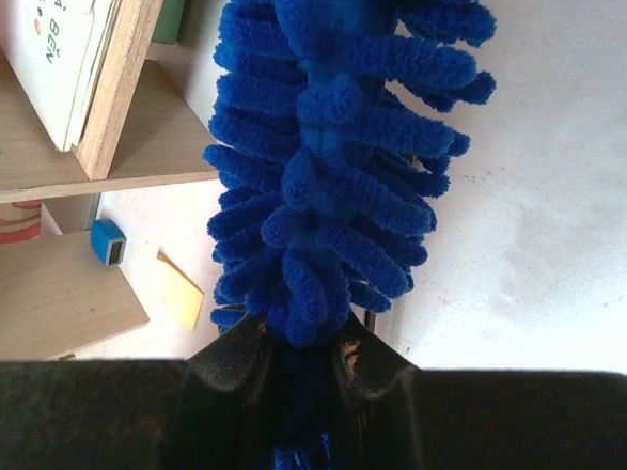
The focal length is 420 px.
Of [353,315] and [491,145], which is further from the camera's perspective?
[491,145]

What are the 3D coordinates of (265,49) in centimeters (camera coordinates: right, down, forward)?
(-1.1, -4.2, 9.7)

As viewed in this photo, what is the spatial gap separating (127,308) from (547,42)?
18.86 inches

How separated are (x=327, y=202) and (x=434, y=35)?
42 mm

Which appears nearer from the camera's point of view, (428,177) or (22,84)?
(428,177)

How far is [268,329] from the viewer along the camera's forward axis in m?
0.10

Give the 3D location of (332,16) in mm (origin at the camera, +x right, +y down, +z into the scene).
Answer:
(4, -43, 83)

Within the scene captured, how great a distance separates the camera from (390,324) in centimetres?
29.1

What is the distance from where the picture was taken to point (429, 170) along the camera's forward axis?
0.398ft

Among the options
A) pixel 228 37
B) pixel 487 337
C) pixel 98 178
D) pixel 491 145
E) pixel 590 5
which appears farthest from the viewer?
pixel 98 178

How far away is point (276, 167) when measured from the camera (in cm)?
10.9

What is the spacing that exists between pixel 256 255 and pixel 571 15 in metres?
0.19

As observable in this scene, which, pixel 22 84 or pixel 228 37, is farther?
pixel 22 84

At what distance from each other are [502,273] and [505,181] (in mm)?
52

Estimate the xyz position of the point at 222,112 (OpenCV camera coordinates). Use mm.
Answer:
(-23, -31, 109)

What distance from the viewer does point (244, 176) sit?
0.11m

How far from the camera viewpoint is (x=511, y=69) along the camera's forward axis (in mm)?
218

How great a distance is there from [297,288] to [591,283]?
7.29 inches

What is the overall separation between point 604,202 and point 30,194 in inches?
12.12

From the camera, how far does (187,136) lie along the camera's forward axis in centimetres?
35.2

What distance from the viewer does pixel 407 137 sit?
0.08 metres

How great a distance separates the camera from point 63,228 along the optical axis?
0.58 m

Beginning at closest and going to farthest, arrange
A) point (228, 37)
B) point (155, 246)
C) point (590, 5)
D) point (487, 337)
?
point (228, 37)
point (590, 5)
point (487, 337)
point (155, 246)
